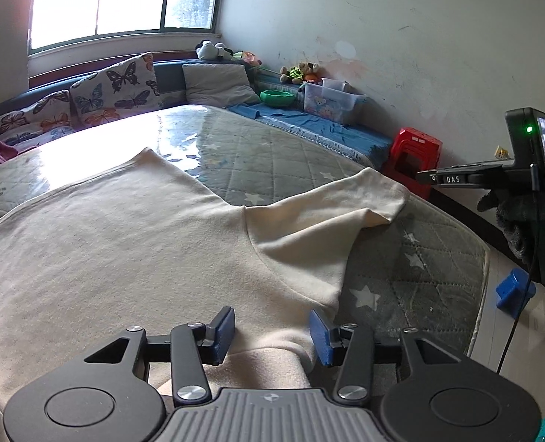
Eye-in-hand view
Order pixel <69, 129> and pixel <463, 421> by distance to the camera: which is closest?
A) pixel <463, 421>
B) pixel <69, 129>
A)
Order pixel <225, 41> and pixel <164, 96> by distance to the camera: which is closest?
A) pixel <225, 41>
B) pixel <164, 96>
B)
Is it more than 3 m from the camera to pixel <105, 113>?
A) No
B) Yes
A)
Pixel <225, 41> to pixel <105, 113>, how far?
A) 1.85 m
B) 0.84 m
A)
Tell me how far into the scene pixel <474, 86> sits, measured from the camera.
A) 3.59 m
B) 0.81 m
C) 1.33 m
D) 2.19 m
C)
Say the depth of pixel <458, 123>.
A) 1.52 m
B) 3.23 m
A)
